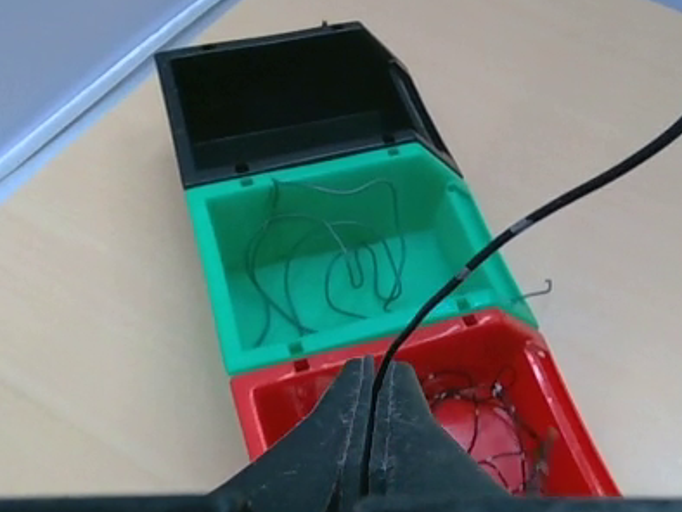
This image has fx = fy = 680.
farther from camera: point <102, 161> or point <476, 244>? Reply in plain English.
Measured from the camera, the farther of point <102, 161> and point <476, 244> is point <102, 161>.
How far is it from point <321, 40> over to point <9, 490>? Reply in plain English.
Measured point to point, point <321, 40> and point <9, 490> are 33.3 centimeters apart.
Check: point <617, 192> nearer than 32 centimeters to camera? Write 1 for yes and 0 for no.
0
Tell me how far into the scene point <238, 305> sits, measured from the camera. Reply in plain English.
Seen from the camera, point <238, 305> lies at a depth of 43.2 centimeters.
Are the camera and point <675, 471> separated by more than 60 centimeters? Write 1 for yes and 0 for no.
0
